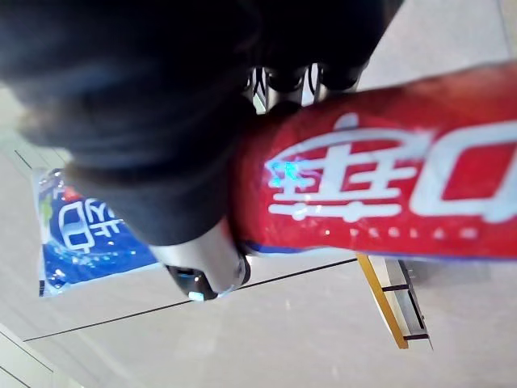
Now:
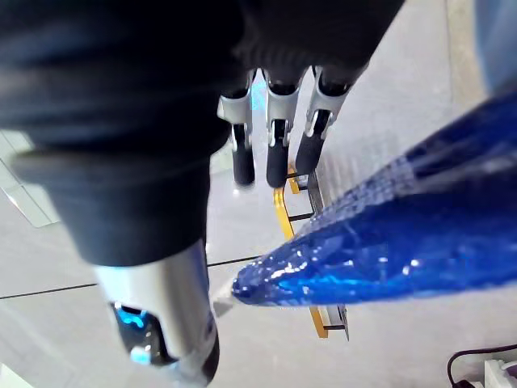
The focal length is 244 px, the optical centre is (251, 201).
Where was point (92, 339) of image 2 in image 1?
[160, 360]
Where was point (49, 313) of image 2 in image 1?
[120, 337]
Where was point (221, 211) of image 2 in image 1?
hidden
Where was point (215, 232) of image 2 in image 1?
hidden
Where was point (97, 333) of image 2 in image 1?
[164, 353]
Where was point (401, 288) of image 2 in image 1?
on the gripper
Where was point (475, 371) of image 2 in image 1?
out of view
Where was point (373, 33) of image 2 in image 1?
on the gripper
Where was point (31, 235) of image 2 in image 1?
hidden
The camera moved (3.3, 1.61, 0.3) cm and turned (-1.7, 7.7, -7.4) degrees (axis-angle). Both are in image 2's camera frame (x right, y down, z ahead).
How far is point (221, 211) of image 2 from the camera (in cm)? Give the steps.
In image 1: hidden, so can't triangulate
Estimated depth ≈ 48.8 cm
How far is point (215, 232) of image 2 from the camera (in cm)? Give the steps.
In image 1: hidden, so can't triangulate
Estimated depth ≈ 51.5 cm
